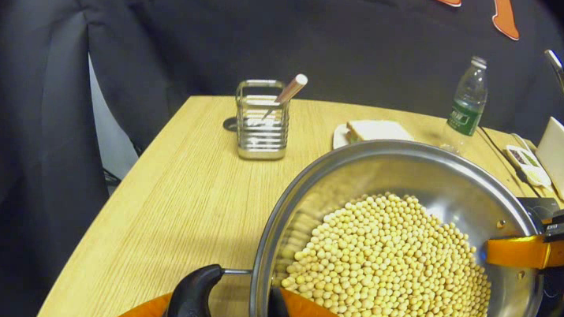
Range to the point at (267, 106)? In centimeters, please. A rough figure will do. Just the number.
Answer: 34
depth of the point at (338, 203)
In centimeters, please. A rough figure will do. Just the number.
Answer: 24
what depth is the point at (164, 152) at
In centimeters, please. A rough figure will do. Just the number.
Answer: 36
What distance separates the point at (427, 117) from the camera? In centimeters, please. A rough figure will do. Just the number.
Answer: 62
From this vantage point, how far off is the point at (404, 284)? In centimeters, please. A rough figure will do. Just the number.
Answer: 18
